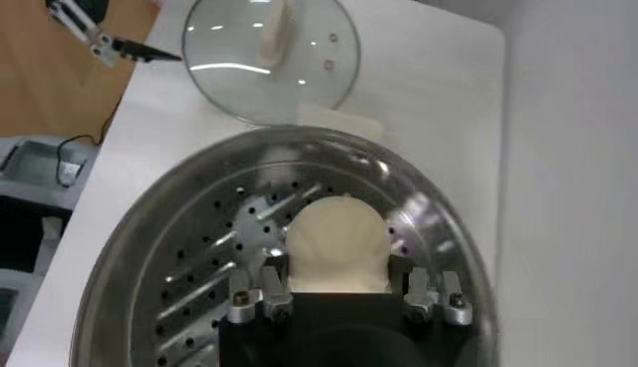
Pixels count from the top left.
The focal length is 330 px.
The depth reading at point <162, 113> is 480 millimetres.
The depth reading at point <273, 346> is 128 millimetres.
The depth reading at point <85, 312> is 213 millimetres.
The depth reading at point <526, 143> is 514 millimetres.
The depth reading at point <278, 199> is 323 millimetres.
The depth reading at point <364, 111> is 529 millimetres.
